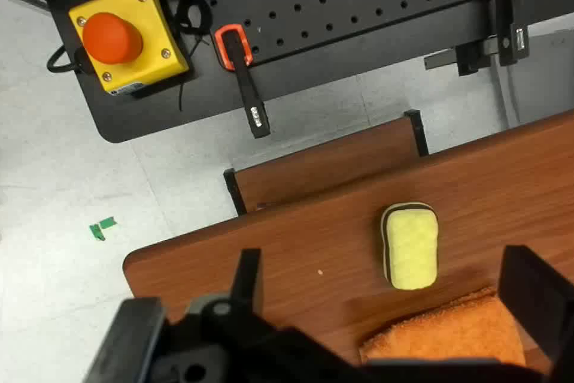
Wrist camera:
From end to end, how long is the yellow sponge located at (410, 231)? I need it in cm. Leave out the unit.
8.5
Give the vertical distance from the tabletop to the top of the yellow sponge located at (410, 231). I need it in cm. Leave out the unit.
4.7
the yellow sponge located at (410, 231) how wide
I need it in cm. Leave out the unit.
4.9
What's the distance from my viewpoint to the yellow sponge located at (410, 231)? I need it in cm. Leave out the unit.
40.5
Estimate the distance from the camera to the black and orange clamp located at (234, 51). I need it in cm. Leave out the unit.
41.7
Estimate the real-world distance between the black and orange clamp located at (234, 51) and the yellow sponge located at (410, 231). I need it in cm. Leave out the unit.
23.6
